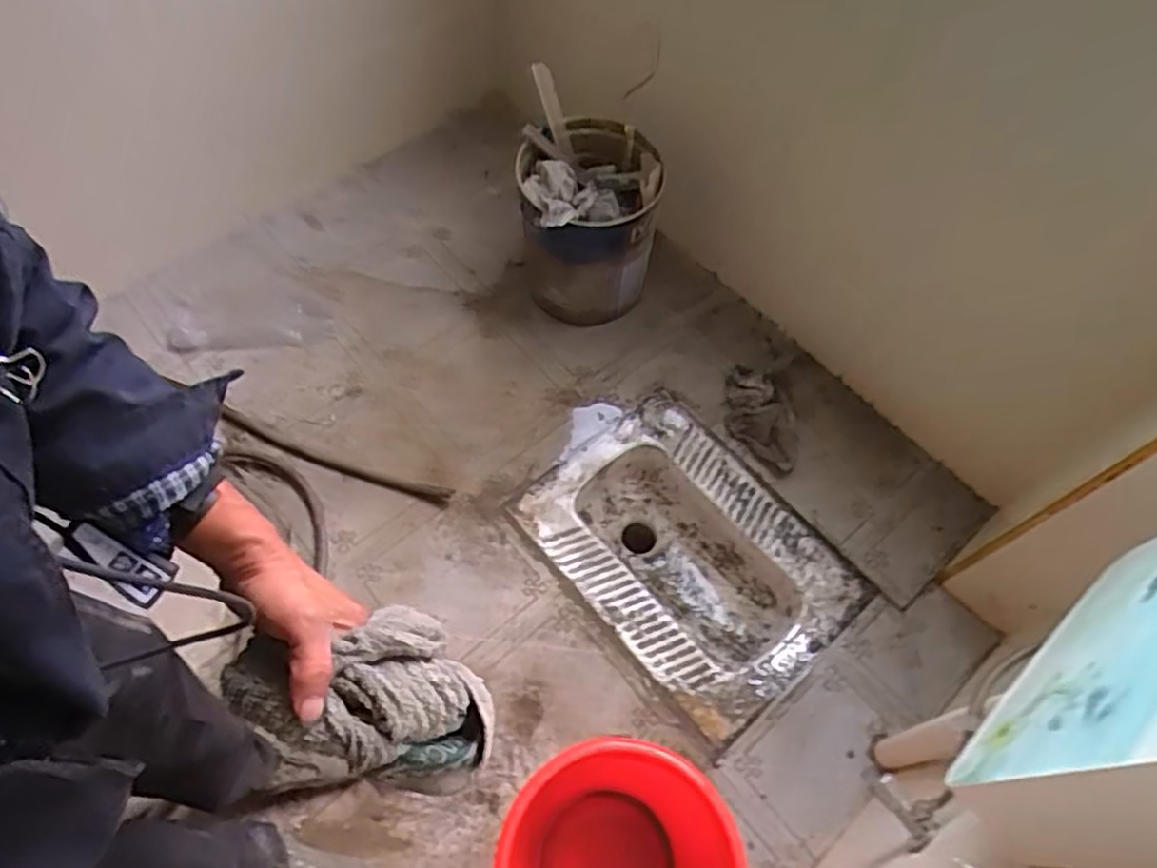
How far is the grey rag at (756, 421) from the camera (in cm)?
146.0
